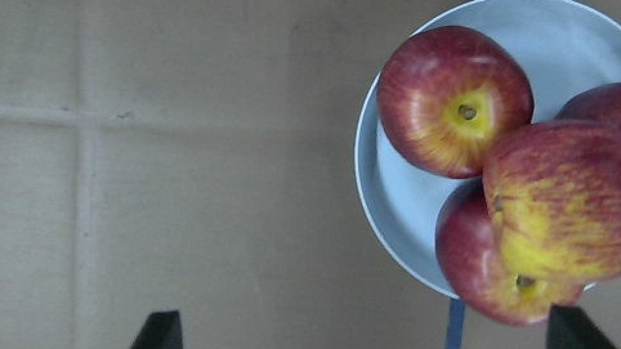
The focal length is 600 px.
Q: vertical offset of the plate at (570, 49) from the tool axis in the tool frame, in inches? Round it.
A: 3 up
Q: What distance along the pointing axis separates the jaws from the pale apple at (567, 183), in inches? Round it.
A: 3
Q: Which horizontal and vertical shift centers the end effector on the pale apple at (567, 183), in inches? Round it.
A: 4 right, 1 up
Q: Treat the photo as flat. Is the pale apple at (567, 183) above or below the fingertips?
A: above
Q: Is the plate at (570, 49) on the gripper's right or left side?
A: right
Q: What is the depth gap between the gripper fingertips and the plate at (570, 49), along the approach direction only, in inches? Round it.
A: 8
